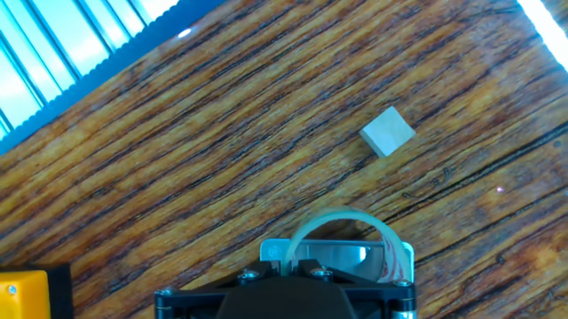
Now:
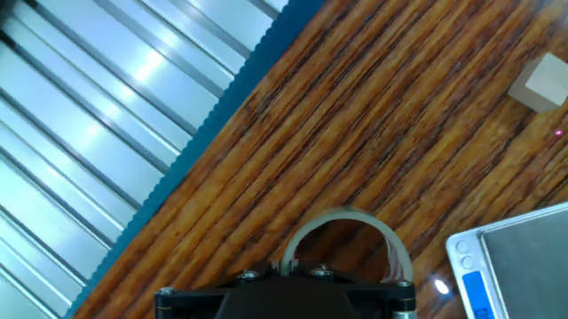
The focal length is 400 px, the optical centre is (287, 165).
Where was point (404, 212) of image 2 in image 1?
[240, 207]
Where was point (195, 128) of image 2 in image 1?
[81, 74]
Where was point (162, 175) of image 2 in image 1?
[39, 109]
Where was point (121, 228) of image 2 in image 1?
out of view
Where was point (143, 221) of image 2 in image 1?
[11, 145]
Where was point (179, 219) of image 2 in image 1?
[42, 152]
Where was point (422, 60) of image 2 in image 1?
[297, 79]
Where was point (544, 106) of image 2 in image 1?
[380, 153]
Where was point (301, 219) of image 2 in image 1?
[149, 187]
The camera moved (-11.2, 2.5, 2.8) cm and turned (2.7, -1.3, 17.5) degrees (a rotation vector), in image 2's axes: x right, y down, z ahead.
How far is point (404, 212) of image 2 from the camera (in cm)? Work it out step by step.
Same point in image 1: (240, 207)
Lens distortion: small
With the camera's turn undone = (240, 207) rotated by (-2.7, 1.3, -17.5) degrees = (266, 237)
Disparity in x = 266 − 404 = -138 px
Pixels from centre = 266 − 287 = -21 px
Depth = (focal length × move right − pixels from centre × move ahead) ÷ disparity = (400 × (-11.2) − (-21) × 2.8) ÷ (-138) = (-4480 − (-58.8)) ÷ (-138) = -4421.2 ÷ (-138) = 32.0 cm
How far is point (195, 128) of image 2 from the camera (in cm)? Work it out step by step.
Same point in image 1: (81, 74)
Lens distortion: small
With the camera's turn undone = (81, 74) rotated by (-2.7, 1.3, -17.5) degrees = (79, 158)
Disparity in x = 79 − 195 = -116 px
Pixels from centre = 79 − 287 = -208 px
Depth = (focal length × move right − pixels from centre × move ahead) ÷ disparity = (400 × (-11.2) − (-208) × 2.8) ÷ (-116) = (-4480 − (-582.4)) ÷ (-116) = -3897.6 ÷ (-116) = 33.6 cm
